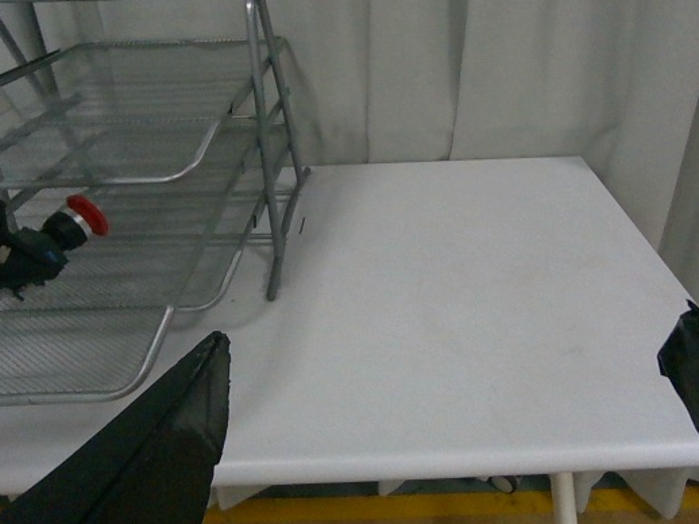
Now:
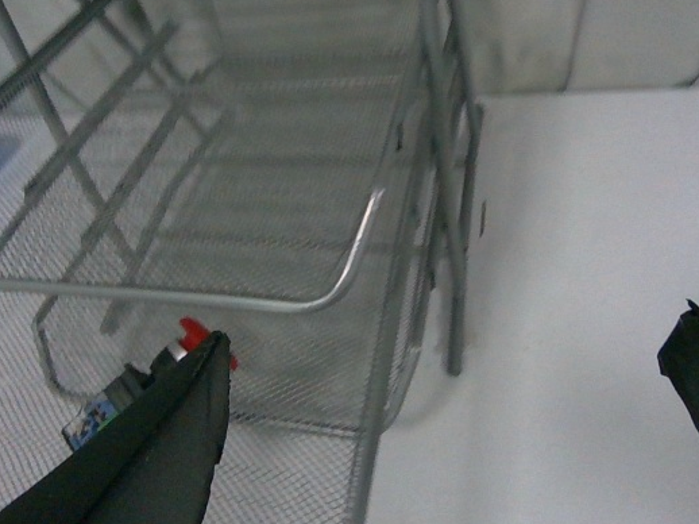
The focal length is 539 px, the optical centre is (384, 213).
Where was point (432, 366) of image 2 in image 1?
[256, 298]
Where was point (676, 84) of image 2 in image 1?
[438, 159]
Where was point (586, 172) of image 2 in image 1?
[374, 200]
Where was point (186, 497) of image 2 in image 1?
on the gripper
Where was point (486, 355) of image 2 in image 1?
[295, 290]
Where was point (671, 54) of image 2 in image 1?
[427, 133]
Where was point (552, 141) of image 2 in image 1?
[354, 185]
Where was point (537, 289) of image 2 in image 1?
[333, 256]
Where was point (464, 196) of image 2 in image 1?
[289, 210]
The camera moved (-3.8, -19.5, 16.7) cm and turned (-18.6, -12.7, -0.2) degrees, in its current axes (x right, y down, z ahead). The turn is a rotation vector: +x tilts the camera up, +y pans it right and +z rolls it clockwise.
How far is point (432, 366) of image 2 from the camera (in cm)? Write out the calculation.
Match in image 1: (256, 298)
Lens distortion: small
Without the rotation = (256, 298) rotated by (18.6, 12.7, 0.2) degrees = (379, 121)
Disparity in y = 121 - 366 = -245 px
Pixels from centre = 121 - 213 = -92 px
Depth = (focal length × move down - pixels from centre × move ahead) / disparity = (539 × (-19.5) - (-92) × 16.7) / (-245) = (-10510.5 - (-1536.4)) / (-245) = -8974.1 / (-245) = 36.6 cm
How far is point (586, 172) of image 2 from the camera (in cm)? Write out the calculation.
Match in image 1: (374, 200)
Lens distortion: small
Without the rotation = (374, 200) rotated by (18.6, 12.7, 0.2) degrees = (500, 14)
Disparity in y = 14 - 172 = -158 px
Pixels from centre = 14 - 213 = -199 px
Depth = (focal length × move down - pixels from centre × move ahead) / disparity = (539 × (-19.5) - (-199) × 16.7) / (-158) = (-10510.5 - (-3323.3)) / (-158) = -7187.2 / (-158) = 45.5 cm
